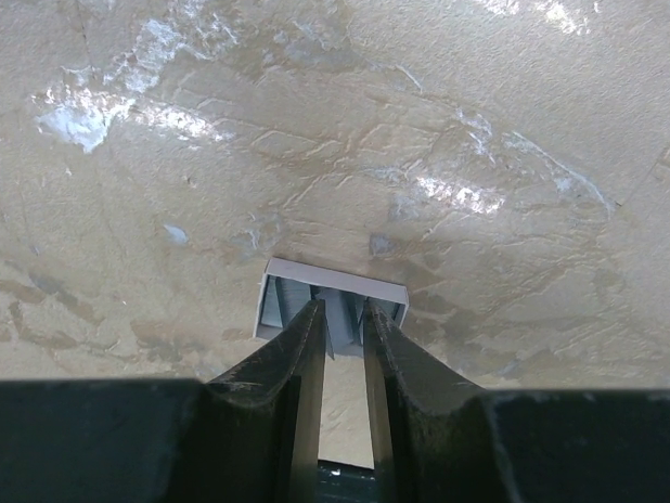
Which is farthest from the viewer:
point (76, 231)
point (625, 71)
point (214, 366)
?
point (214, 366)

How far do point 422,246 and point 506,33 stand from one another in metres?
0.074

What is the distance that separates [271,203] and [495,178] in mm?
79

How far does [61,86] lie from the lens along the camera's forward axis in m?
0.139

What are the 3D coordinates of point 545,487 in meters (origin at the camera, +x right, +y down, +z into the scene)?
(0.015, 0.017, 0.029)

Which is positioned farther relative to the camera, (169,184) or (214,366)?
(214,366)

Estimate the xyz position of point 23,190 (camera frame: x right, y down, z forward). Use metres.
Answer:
(-0.112, -0.022, 0.156)

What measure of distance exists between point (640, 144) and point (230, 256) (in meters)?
0.149

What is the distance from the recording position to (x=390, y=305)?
0.530 ft

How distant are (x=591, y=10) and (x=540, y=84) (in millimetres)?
23

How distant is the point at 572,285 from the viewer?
16.3 centimetres

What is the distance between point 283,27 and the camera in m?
0.129

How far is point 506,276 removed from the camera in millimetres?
163

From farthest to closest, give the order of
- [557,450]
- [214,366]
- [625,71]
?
[214,366] → [625,71] → [557,450]

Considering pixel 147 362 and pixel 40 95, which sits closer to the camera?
pixel 40 95

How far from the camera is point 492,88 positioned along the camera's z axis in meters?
0.134

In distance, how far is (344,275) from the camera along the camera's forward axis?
164 millimetres

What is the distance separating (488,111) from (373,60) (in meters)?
0.040

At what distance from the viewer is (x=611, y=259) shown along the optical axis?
15.8 cm

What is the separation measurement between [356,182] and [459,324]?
7.4cm

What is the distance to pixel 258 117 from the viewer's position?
5.56 inches

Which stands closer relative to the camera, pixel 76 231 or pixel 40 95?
pixel 40 95

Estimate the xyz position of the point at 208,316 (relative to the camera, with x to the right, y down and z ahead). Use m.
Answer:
(-0.052, 0.027, 0.177)
